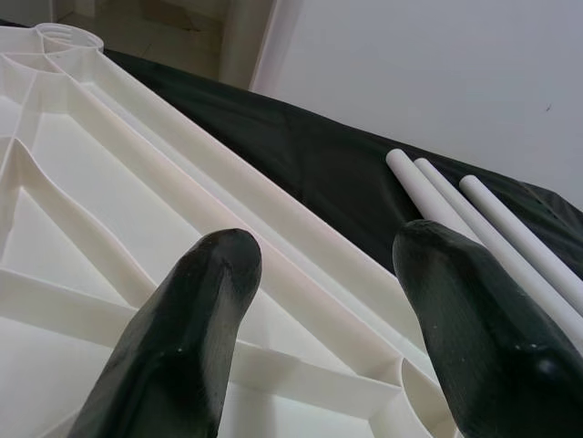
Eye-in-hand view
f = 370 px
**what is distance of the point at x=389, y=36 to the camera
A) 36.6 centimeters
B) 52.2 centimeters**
B)

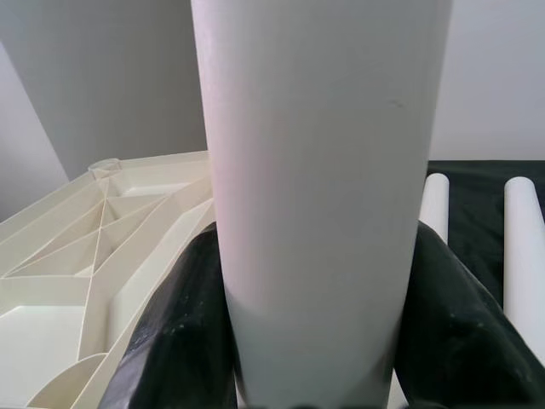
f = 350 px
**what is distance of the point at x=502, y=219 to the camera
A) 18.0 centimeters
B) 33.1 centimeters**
B)

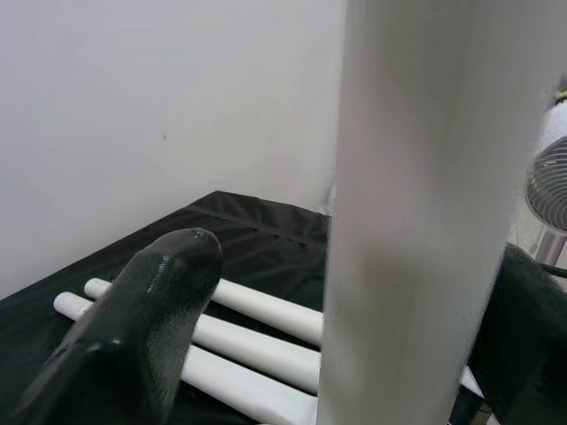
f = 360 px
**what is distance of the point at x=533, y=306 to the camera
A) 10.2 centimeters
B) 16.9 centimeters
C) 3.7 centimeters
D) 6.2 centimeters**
D)

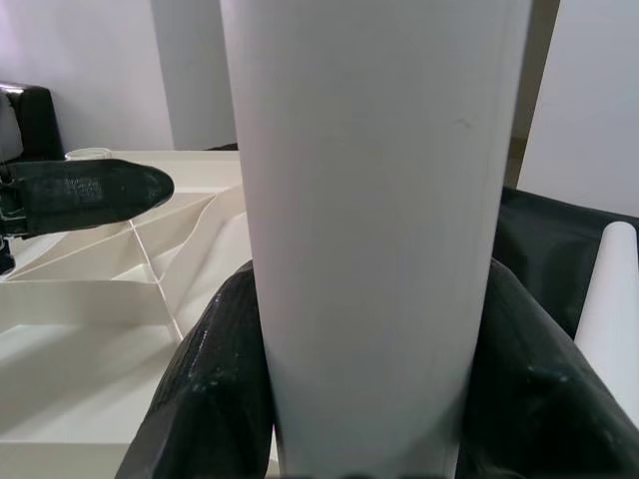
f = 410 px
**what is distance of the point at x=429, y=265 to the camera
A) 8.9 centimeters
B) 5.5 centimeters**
B)

